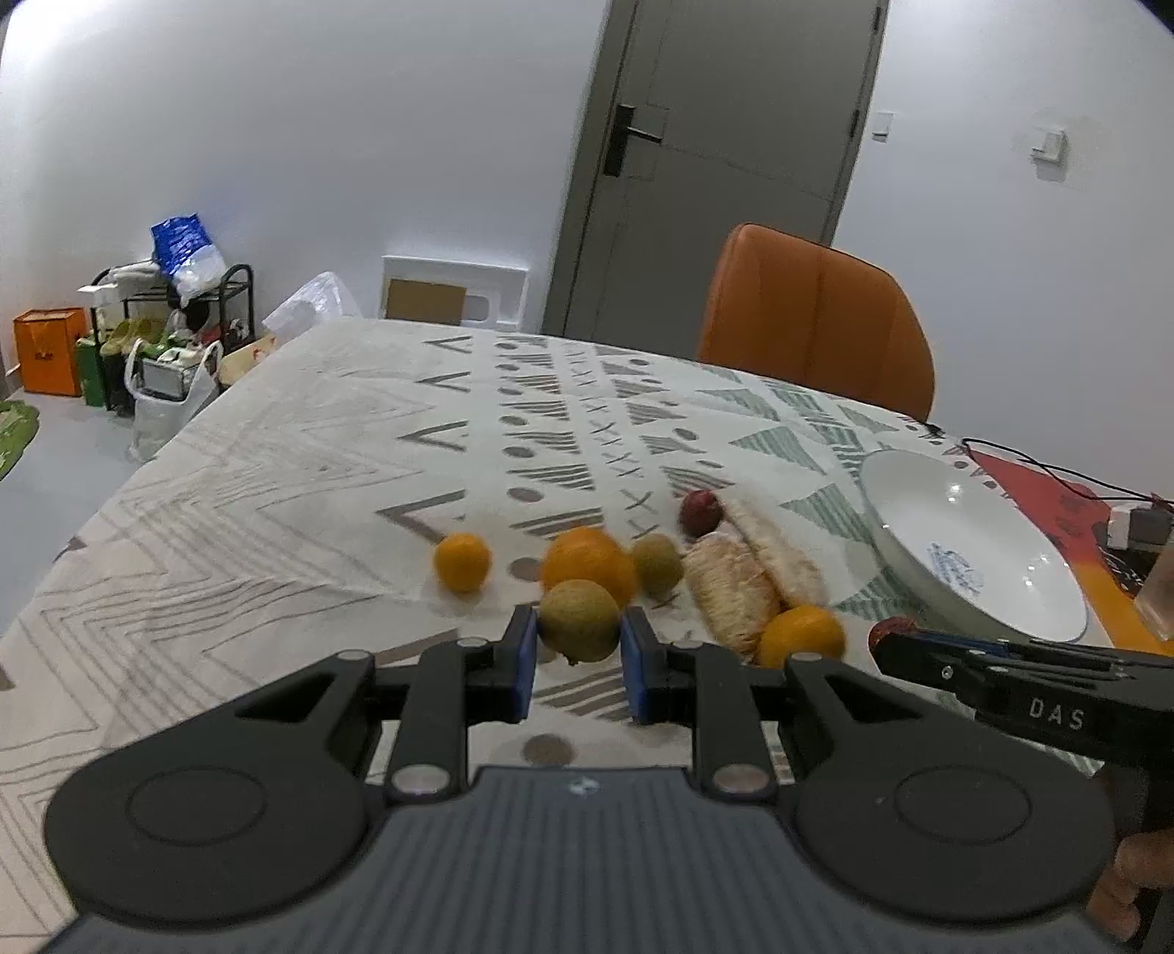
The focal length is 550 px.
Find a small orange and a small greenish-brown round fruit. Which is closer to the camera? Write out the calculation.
Small orange: at (462, 558), depth ≈ 22.7 cm
Small greenish-brown round fruit: at (577, 610), depth ≈ 14.1 cm
Compare the depths: 14.1 < 22.7
Closer: small greenish-brown round fruit
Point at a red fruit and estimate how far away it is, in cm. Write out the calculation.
Location: (698, 508)
Opposite edges: (679, 522), (720, 503)
Apparent size = √((720 − 679)² + (522 − 503)²) = 45 px
Physical size ≈ 2.5 cm
Depth = focal length × physical size ÷ apparent size = 550 × 2.5 ÷ 45 = 30.6 cm
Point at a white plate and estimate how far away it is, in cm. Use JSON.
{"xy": [960, 544], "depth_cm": 34.9}
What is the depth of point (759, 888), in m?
0.041
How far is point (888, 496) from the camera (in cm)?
35.1
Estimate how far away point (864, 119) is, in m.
1.334
